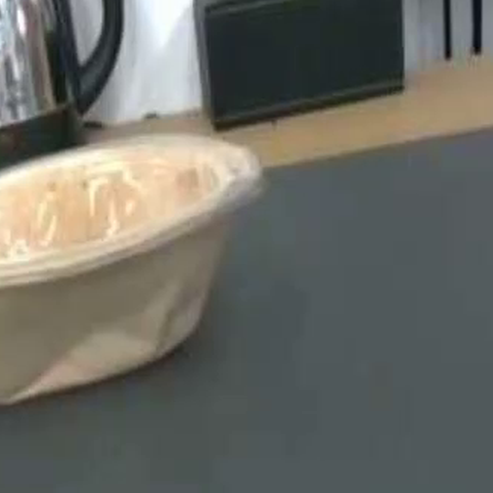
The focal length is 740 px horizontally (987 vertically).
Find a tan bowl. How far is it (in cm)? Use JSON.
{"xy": [55, 258], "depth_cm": 30.3}
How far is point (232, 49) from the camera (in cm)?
71.6
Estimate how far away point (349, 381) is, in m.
0.327
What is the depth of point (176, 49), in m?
0.835
